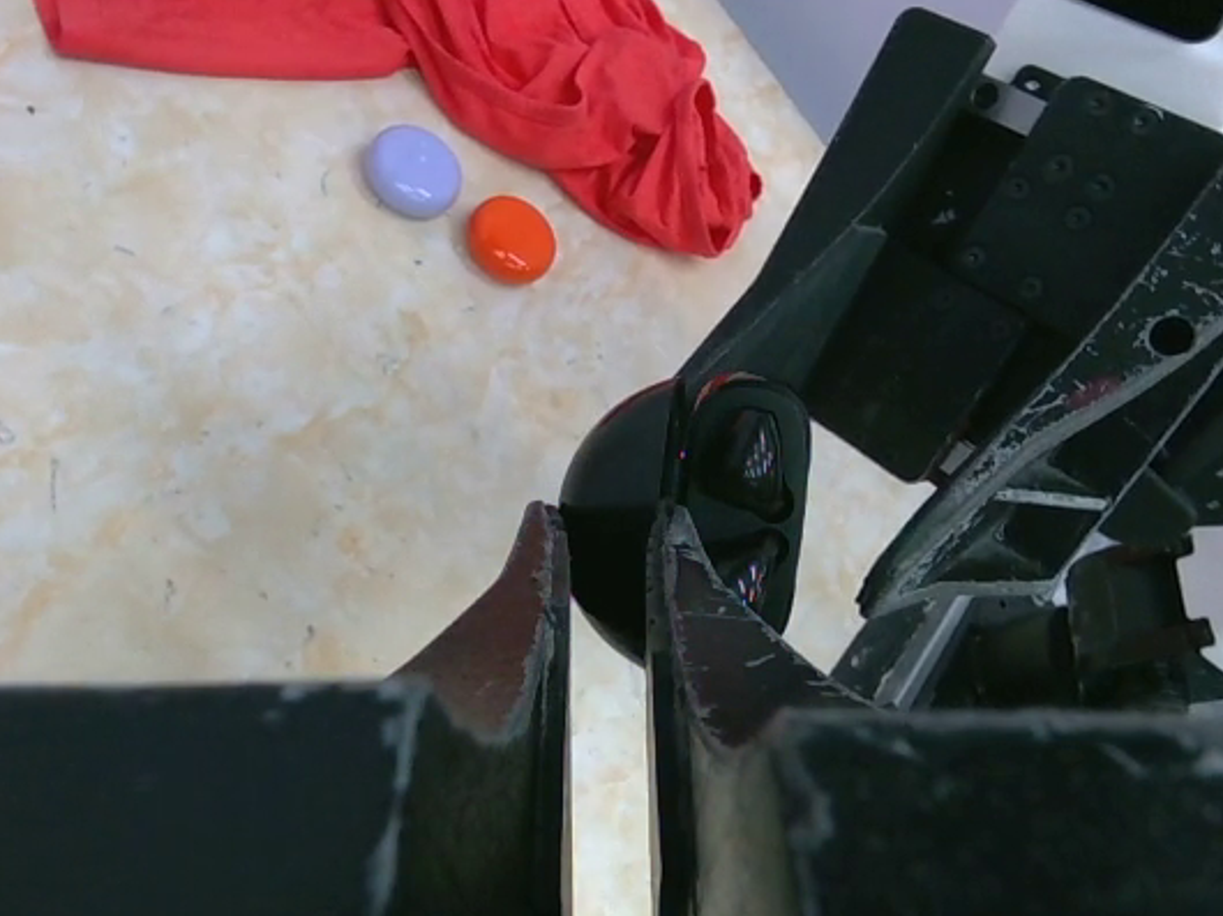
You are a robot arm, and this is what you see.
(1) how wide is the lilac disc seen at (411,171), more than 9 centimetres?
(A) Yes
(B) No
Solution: B
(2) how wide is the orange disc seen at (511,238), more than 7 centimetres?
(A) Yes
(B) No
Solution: B
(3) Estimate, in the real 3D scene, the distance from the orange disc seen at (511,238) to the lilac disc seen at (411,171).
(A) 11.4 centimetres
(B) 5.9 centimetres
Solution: B
